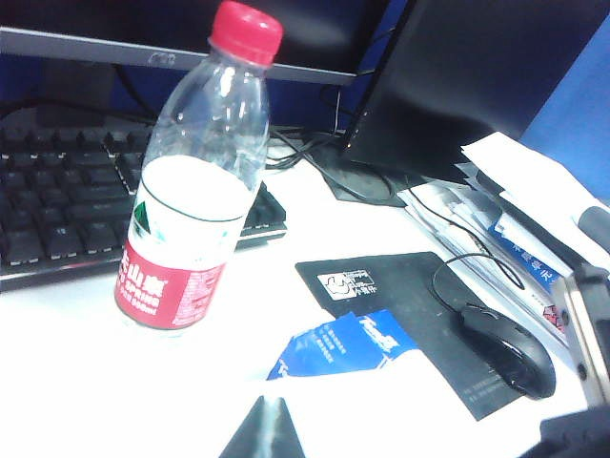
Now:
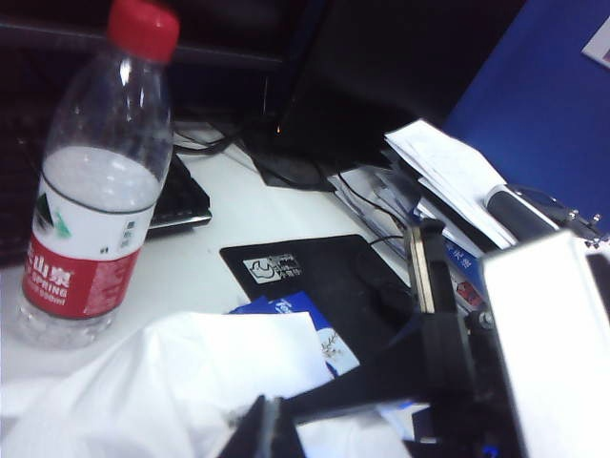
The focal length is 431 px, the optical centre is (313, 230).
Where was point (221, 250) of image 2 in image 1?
[296, 265]
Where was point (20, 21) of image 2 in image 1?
[116, 37]
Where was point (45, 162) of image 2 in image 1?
[144, 171]
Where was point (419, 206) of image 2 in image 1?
[502, 222]
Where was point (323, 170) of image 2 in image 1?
[392, 185]
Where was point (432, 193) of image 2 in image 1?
[516, 208]
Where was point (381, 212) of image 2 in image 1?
[457, 228]
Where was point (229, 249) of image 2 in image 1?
[304, 264]
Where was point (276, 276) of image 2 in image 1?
[352, 292]
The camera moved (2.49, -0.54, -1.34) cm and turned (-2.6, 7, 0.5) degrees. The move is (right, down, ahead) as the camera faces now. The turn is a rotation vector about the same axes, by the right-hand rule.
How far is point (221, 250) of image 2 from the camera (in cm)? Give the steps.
Same point in image 1: (296, 265)
Lens distortion: small
With the camera's turn undone = (296, 265) rotated by (2.6, -7, -0.5) degrees = (243, 246)
Parallax in x = 243 − 221 = 22 px
Pixels from centre = 243 − 313 = -70 px
Depth = (focal length × move right − pixels from centre × move ahead) ÷ parallax = (431 × 2.49 − (-70) × (-1.34)) ÷ 22 = (1073.19 − 93.8) ÷ 22 = 979.39 ÷ 22 = 44.5 cm
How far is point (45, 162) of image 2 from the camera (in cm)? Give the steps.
Same point in image 1: (144, 171)
Lens distortion: small
With the camera's turn undone = (144, 171) rotated by (2.6, -7, -0.5) degrees = (78, 149)
Parallax in x = 78 − 45 = 33 px
Pixels from centre = 78 − 313 = -235 px
Depth = (focal length × move right − pixels from centre × move ahead) ÷ parallax = (431 × 2.49 − (-235) × (-1.34)) ÷ 33 = (1073.19 − 314.9) ÷ 33 = 758.29 ÷ 33 = 23.0 cm
